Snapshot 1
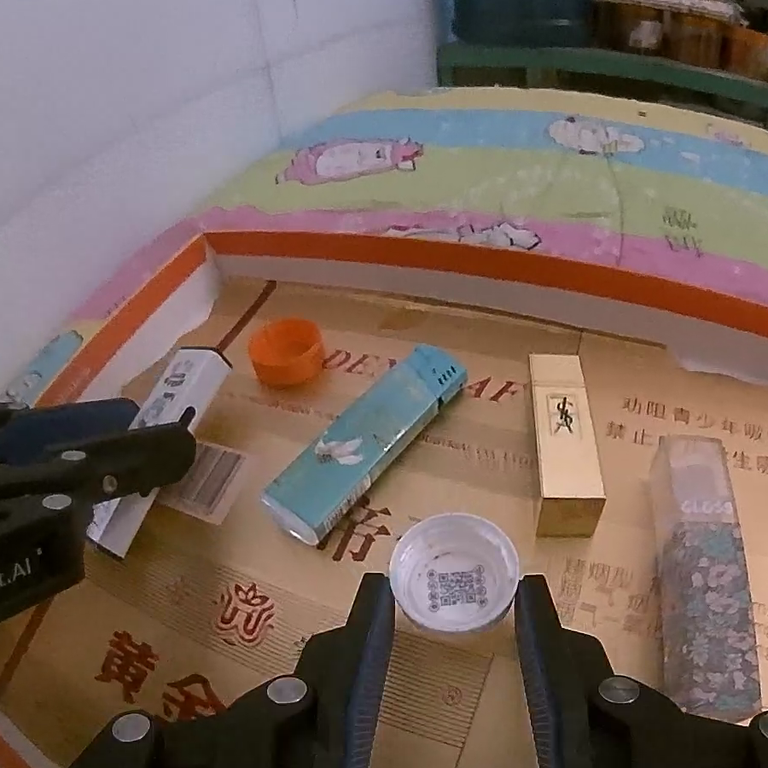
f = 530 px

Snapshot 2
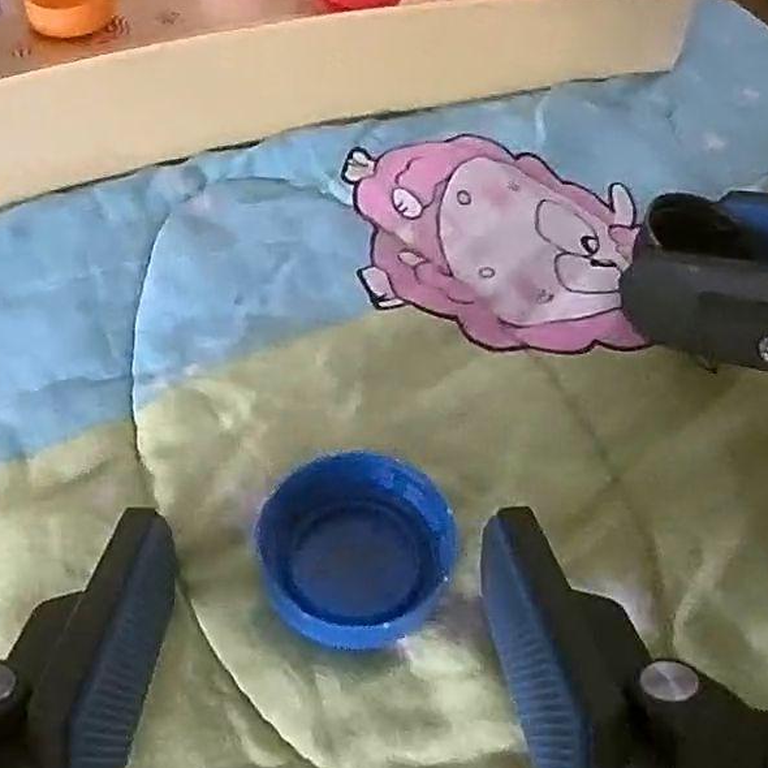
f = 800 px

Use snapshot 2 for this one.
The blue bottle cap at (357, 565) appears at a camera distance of 122 mm.
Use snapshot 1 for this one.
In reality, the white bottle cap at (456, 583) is 31 mm wide.
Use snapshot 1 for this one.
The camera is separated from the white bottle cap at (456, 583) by 125 mm.
